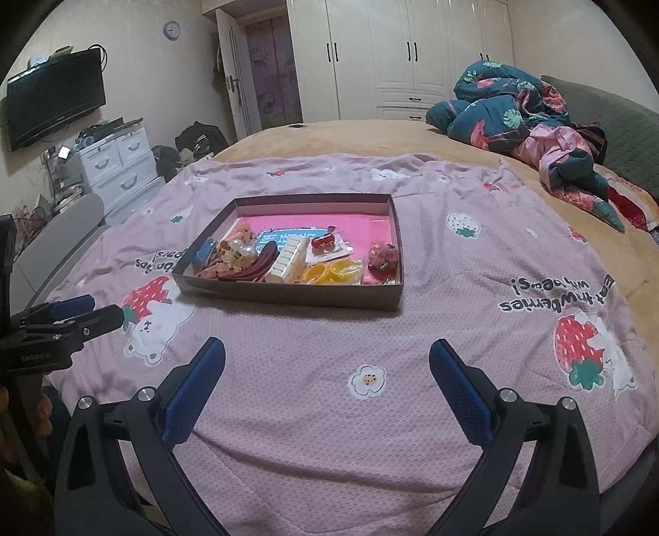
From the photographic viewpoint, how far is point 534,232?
338mm

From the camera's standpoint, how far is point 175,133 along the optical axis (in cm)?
176.8

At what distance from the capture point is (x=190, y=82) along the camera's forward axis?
173.1 cm

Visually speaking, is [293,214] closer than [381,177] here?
Yes

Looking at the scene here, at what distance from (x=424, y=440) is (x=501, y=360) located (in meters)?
0.112

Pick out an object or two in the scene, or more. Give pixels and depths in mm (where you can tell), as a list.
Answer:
- pink trinket (383, 256): 307 mm
- wall television (54, 99)
- crumpled teal floral quilt (519, 111)
- blue hair clip (203, 252): 339 mm
- shallow dark box (288, 295): 283 mm
- white comb-like clip (288, 258): 304 mm

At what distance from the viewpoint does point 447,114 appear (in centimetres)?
102.1

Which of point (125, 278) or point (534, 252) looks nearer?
point (534, 252)

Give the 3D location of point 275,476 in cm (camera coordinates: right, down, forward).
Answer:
(-4.1, 16.3, 14.9)

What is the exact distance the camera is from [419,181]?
52.8 centimetres

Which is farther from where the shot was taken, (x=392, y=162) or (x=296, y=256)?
(x=392, y=162)

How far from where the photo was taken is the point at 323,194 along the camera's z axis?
44.2 centimetres

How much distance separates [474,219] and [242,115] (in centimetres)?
289.1

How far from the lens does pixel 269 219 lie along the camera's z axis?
1.509ft

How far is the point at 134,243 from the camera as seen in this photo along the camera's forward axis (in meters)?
0.442

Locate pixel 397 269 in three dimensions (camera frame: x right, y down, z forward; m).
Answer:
(0.086, -0.003, 0.304)

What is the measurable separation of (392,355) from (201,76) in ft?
10.002

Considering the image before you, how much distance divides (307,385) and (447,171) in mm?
608
